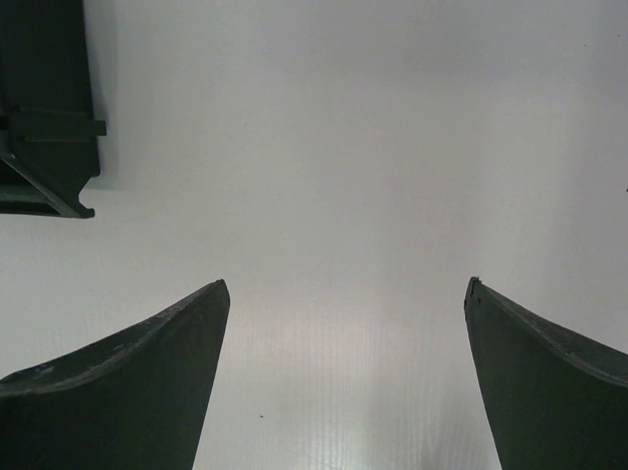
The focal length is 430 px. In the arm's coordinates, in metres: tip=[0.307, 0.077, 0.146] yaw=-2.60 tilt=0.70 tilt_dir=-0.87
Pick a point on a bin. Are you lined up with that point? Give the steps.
Bin: pixel (31, 121)
Spot straight below the gripper: (374, 226)
Error right in the picture ≈ -0.175 m
Error up in the picture ≈ 0.063 m
Picture right, in the arm's axes = (cos(yaw), sin(yaw)) = (cos(-2.60), sin(-2.60)) = (-0.857, -0.516)
Picture up, in the arm's axes = (-sin(yaw), cos(yaw)) = (0.516, -0.857)
Move = error right × picture right + error up × picture up = -0.175 × (-0.857, -0.516) + 0.063 × (0.516, -0.857) = (0.182, 0.036) m
New position = tip + move = (0.307, 0.077) + (0.182, 0.036) = (0.489, 0.113) m
Distance to move = √(0.182² + 0.036²) = 0.186 m
Lined up (within 0.02 m)? 0.186 ≥ 0.02, so no
